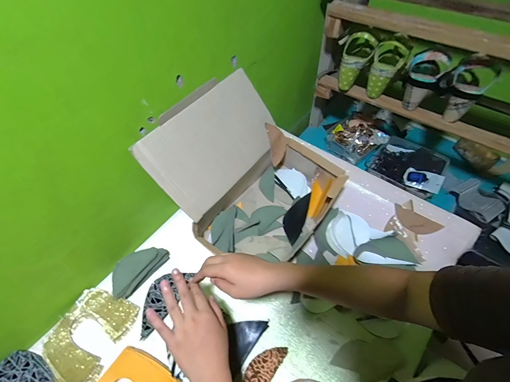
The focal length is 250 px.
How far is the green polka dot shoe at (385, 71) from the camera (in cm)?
65.9
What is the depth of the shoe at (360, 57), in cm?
69.9
